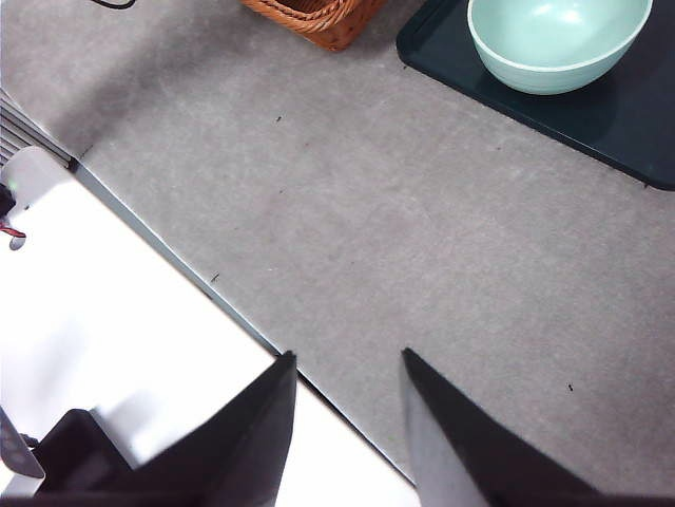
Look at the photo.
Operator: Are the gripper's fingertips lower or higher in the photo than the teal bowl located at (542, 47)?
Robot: lower
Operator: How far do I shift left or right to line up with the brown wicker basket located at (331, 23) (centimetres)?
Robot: left by 1.2 centimetres
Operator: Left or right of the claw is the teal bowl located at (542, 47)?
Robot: right
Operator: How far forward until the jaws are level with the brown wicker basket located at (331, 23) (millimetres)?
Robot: approx. 321 millimetres
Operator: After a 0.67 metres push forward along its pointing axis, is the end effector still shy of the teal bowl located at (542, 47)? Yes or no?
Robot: no
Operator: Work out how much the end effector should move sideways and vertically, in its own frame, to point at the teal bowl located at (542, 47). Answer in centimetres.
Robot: right by 15.9 centimetres, up by 8.7 centimetres
